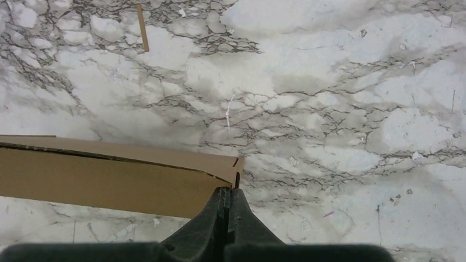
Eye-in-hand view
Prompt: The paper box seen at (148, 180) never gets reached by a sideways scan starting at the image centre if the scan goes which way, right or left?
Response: right

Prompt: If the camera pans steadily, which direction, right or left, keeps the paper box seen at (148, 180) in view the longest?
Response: left

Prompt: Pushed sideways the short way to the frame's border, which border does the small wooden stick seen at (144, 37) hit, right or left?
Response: left

